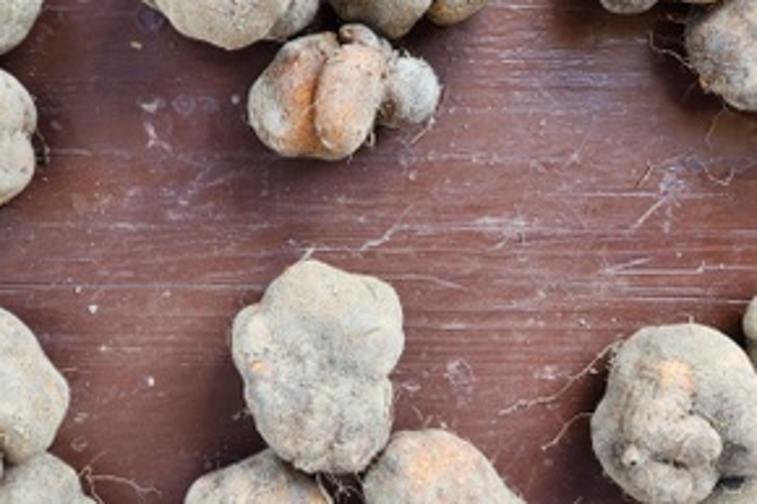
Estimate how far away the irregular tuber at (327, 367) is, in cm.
42.8
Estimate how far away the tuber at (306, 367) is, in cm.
42.8
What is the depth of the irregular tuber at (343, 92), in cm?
45.7
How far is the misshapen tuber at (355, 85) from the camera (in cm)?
45.7
